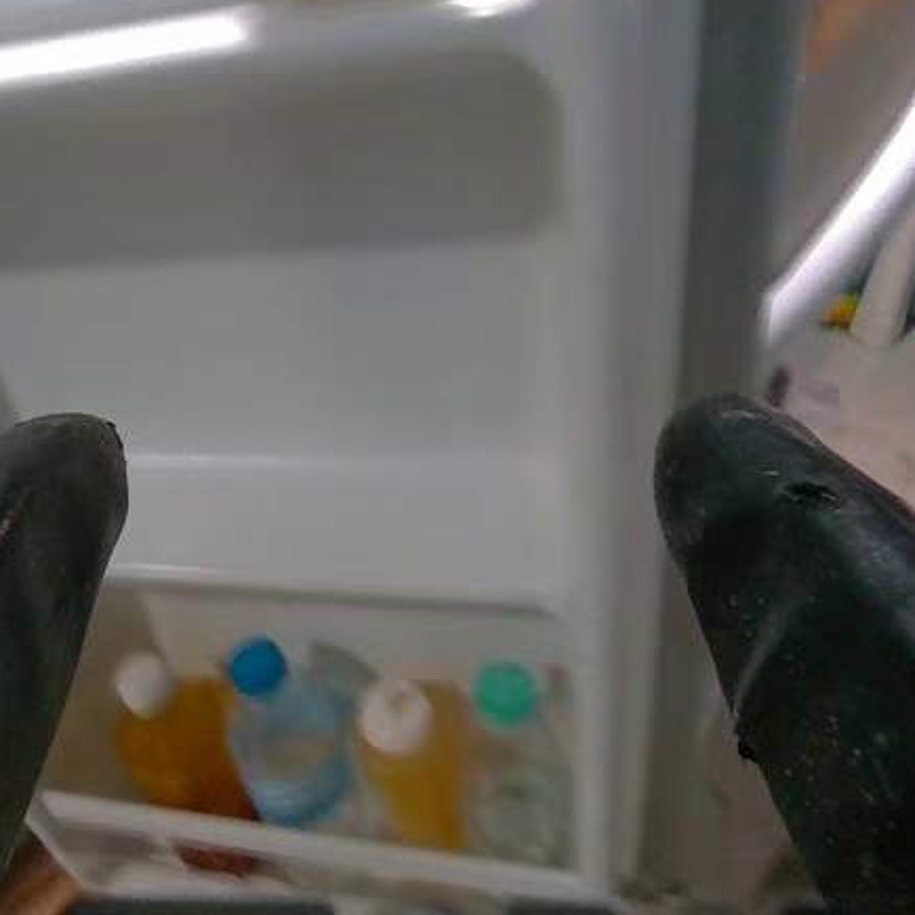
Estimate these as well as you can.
1. If a robot planned a grasp for the blue cap at (257, 667) assuming it was the size of the bottle at (407, 720), would it underestimate or overestimate the object's width? Format: JSON
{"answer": "overestimate"}
2. If I stand where the camera is, which way do I move my hand to go from the bottle at (407, 720) to the blue cap at (257, 667), left or right? Format: JSON
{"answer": "left"}
3. Would pushing the blue cap at (257, 667) to the left, as seen from the camera, move it toward the bottle at (407, 720)? Format: JSON
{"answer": "no"}
4. A tally swapped the sizes of the two items. Which item, the blue cap at (257, 667) or the bottle at (407, 720), did it record as the large one? Format: JSON
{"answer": "the blue cap"}
